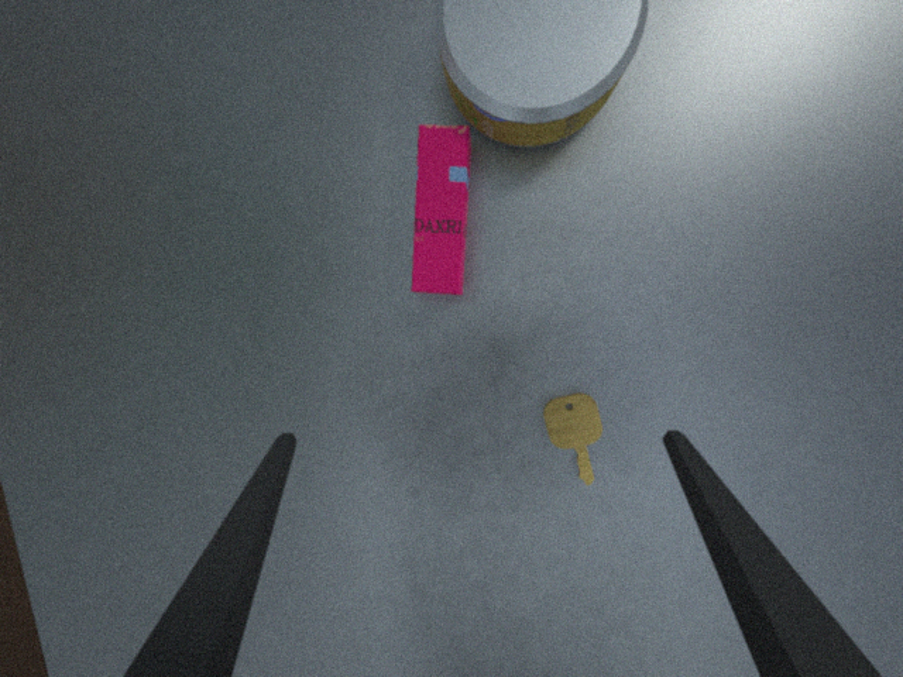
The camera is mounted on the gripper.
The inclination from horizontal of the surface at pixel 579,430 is 0°.
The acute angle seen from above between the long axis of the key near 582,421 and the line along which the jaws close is 75°.
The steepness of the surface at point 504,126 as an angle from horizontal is 89°.
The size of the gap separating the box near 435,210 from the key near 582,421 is 0.073 metres.
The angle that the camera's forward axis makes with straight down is 9°.
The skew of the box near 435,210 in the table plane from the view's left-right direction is 87°.
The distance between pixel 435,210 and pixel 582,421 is 0.130 metres.
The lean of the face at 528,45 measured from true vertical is 90°.
